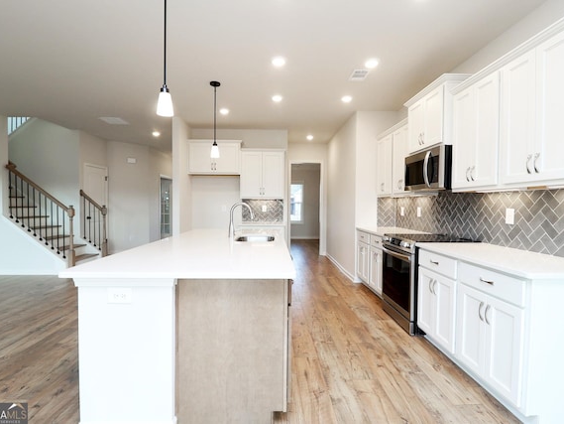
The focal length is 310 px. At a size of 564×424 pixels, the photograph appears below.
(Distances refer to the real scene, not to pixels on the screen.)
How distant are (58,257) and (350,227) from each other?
200 inches

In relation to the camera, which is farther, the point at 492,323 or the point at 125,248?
the point at 125,248

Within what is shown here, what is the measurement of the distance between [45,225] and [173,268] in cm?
618

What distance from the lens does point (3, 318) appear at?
3.29m

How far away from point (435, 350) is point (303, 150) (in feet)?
18.1

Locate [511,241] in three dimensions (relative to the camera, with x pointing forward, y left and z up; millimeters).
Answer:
(2498, -1861, -240)

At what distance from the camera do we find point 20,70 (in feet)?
11.3

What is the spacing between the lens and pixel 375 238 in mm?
3936

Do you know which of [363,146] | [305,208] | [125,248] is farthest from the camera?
[305,208]

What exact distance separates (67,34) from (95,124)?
344 centimetres

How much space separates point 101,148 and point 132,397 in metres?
6.75

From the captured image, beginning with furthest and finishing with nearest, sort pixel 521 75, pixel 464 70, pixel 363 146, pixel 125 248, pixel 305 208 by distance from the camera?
pixel 305 208, pixel 125 248, pixel 363 146, pixel 464 70, pixel 521 75

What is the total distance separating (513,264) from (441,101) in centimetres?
171

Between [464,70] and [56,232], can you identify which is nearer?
[464,70]

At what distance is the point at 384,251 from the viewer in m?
3.47

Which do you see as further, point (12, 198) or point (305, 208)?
point (305, 208)

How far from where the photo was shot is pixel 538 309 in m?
1.64

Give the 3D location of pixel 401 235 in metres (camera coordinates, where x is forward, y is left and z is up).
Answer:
(3.36, -1.31, -0.26)

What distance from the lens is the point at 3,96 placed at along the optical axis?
4.29 meters

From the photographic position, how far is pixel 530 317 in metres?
1.63

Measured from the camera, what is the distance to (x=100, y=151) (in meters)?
6.95

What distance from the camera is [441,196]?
11.6 ft

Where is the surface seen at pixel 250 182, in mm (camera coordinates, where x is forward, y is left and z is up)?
(5639, 582, 545)
